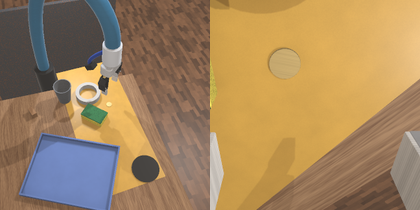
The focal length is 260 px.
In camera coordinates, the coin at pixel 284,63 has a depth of 19.1 centimeters.
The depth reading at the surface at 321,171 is 25.7 centimeters.
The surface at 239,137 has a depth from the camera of 22.4 centimeters.
